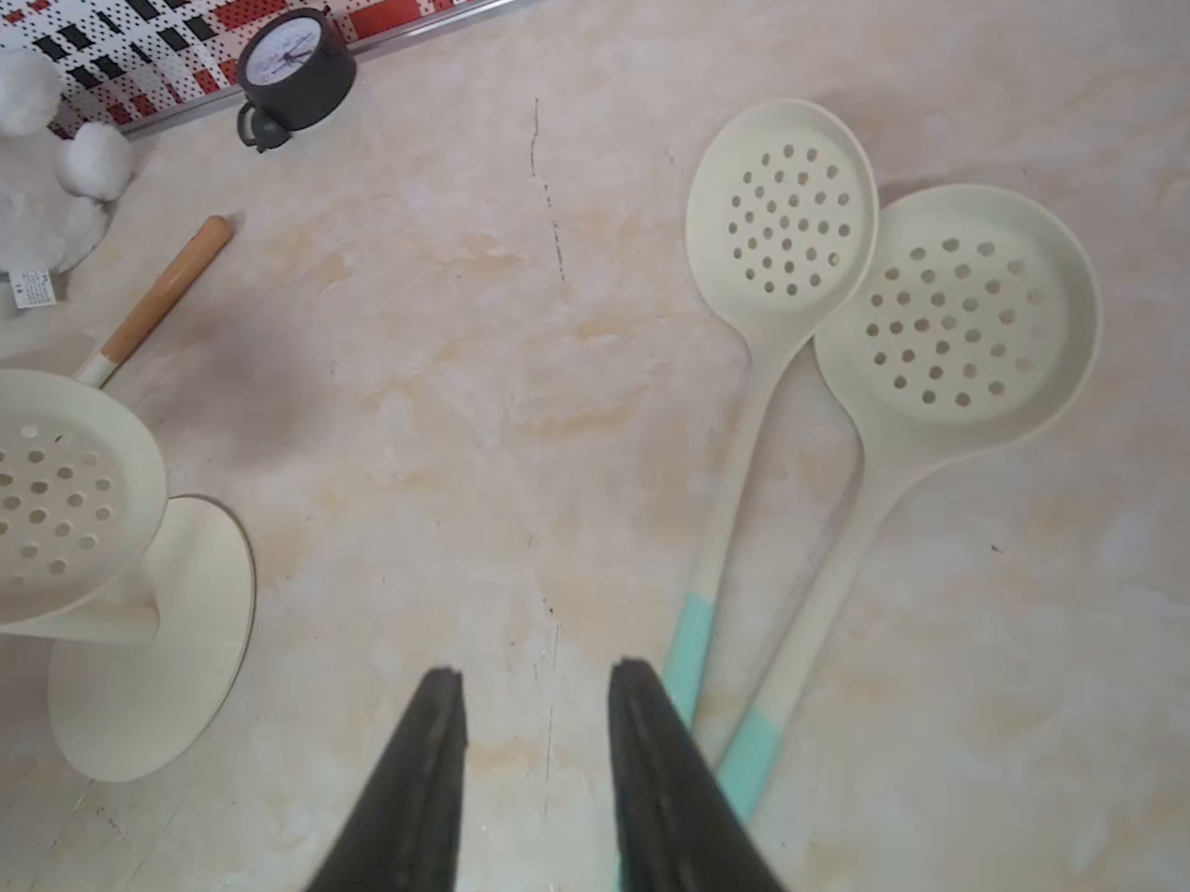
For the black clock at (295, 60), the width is 8.7 centimeters.
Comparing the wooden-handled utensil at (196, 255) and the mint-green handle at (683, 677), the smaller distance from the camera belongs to the mint-green handle.
